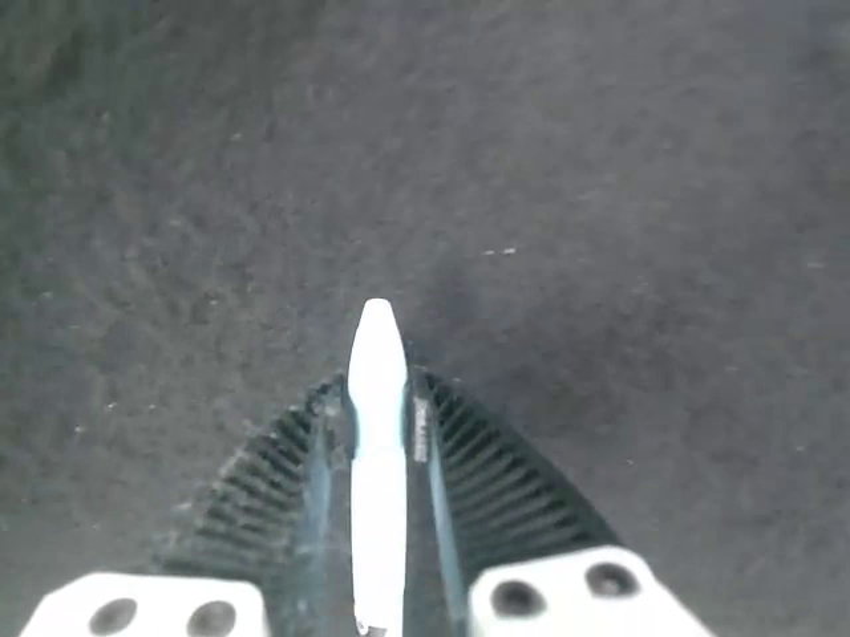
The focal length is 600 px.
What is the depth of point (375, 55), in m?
0.117
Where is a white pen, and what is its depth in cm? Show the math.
Position in the image: (377, 438)
Edge pixels: (351, 467), (405, 467)
Span in pixels = 405 - 351 = 54 px
Physical span ≈ 1.2 cm
Distance from the camera = focal length · physical span / span in pixels = 600 · 1.2 / 54 = 13.3 cm
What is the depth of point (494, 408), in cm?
14.9
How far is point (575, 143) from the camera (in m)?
0.125
